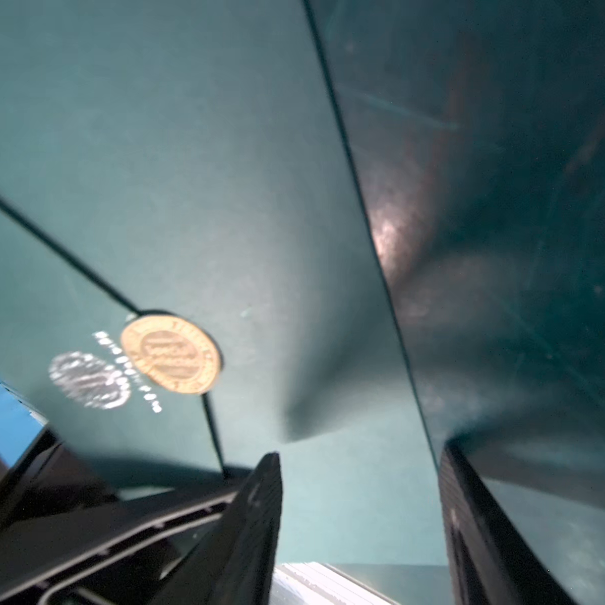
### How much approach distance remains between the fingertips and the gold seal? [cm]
2.0 cm or so.

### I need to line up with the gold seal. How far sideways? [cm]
Close to 5.5 cm left.

